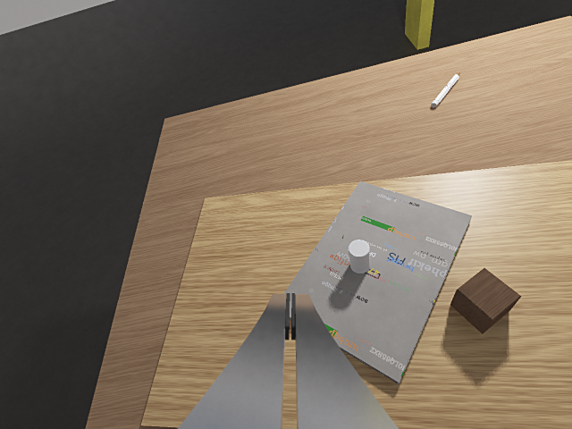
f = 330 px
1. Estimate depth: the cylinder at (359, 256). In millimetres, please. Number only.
349
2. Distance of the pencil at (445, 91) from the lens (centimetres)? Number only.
55.3
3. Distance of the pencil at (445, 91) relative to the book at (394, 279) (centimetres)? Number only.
36.9
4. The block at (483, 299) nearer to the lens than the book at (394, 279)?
yes
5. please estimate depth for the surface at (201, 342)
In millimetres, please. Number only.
378
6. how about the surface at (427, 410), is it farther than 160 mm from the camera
yes
